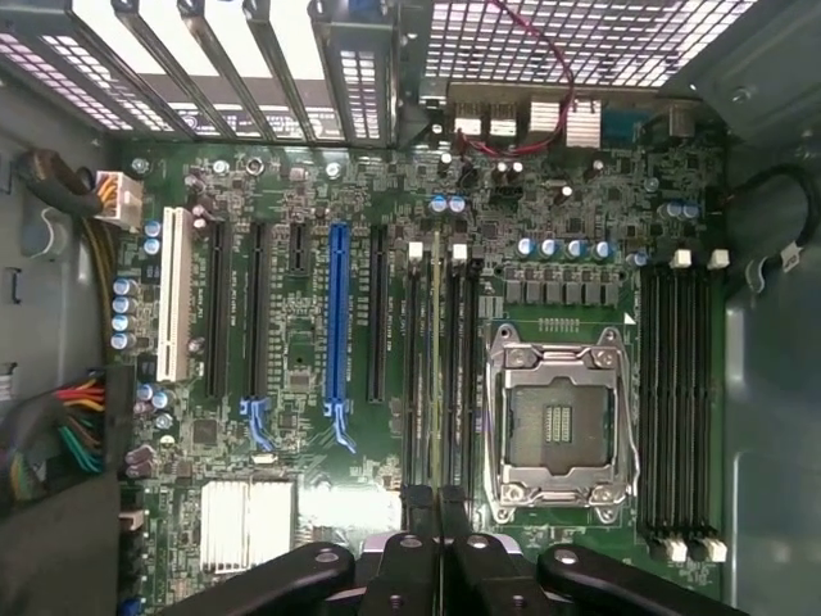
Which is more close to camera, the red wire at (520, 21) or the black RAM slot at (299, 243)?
the red wire
